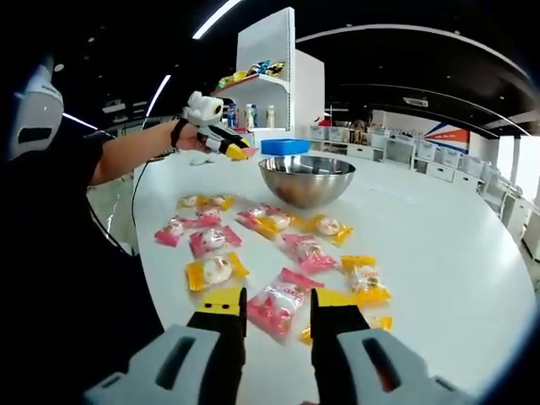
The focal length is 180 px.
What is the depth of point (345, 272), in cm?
19.7
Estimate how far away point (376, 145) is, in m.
2.011
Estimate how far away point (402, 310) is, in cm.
13.1
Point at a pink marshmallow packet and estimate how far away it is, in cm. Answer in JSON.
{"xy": [274, 305], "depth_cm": 14.4}
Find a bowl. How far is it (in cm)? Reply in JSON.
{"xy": [305, 181], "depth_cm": 28.4}
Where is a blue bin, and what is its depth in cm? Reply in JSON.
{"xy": [283, 150], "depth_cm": 99.3}
